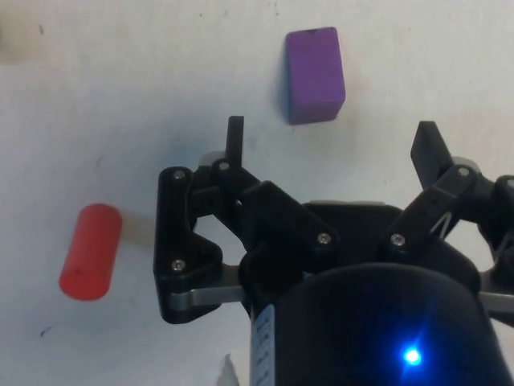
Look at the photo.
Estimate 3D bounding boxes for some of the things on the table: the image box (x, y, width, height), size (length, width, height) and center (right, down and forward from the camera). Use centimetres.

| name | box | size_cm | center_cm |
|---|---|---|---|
| purple rectangular block | [286, 27, 59, 98] | [5.3, 3.0, 3.1] | [3.2, -6.3, 28.3] |
| red cylinder | [59, 203, 63, 98] | [2.8, 2.5, 6.3] | [-10.4, 3.5, 31.4] |

